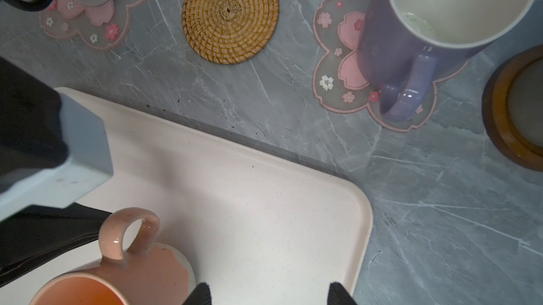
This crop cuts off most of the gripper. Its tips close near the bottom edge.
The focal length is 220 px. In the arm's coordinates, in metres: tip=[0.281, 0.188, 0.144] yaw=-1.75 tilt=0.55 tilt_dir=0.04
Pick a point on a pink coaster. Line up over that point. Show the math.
Pink coaster: at (100, 23)
Going straight down, the gripper lands at: (283, 231)
Error right in the picture ≈ -0.212 m
Error up in the picture ≈ 0.222 m
Picture right, in the arm's axes = (cos(yaw), sin(yaw)) = (cos(-1.75), sin(-1.75)) = (-0.178, -0.984)
Picture up, in the arm's axes = (-sin(yaw), cos(yaw)) = (0.984, -0.178)
Move = error right × picture right + error up × picture up = -0.212 × (-0.178, -0.984) + 0.222 × (0.984, -0.178) = (0.256, 0.169) m
Goal = tip + move = (0.281, 0.188) + (0.256, 0.169) = (0.537, 0.357) m
Length of the move = √(0.256² + 0.169²) = 0.307 m
Lined up before moving (within 0.02 m)? 0.307 ≥ 0.02, so no
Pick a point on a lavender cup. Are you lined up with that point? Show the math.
Lavender cup: at (432, 21)
Going straight down, the gripper lands at: (283, 231)
Error right in the picture ≈ 0.140 m
Error up in the picture ≈ 0.184 m
Picture right, in the arm's axes = (cos(yaw), sin(yaw)) = (cos(-1.75), sin(-1.75)) = (-0.178, -0.984)
Picture up, in the arm's axes = (-sin(yaw), cos(yaw)) = (0.984, -0.178)
Move = error right × picture right + error up × picture up = 0.140 × (-0.178, -0.984) + 0.184 × (0.984, -0.178) = (0.156, -0.171) m
Goal = tip + move = (0.281, 0.188) + (0.156, -0.171) = (0.437, 0.017) m
Length of the move = √(0.156² + (-0.171)²) = 0.231 m
Lined up (within 0.02 m)? 0.231 ≥ 0.02, so no
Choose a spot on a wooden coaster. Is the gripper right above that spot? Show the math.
Wooden coaster: at (229, 7)
Going straight down, the gripper lands at: (283, 231)
Error right in the picture ≈ -0.056 m
Error up in the picture ≈ 0.224 m
Picture right, in the arm's axes = (cos(yaw), sin(yaw)) = (cos(-1.75), sin(-1.75)) = (-0.178, -0.984)
Picture up, in the arm's axes = (-sin(yaw), cos(yaw)) = (0.984, -0.178)
Move = error right × picture right + error up × picture up = -0.056 × (-0.178, -0.984) + 0.224 × (0.984, -0.178) = (0.230, 0.015) m
Goal = tip + move = (0.281, 0.188) + (0.230, 0.015) = (0.511, 0.203) m
Length of the move = √(0.230² + 0.015²) = 0.230 m
Lined up (within 0.02 m)? 0.230 ≥ 0.02, so no
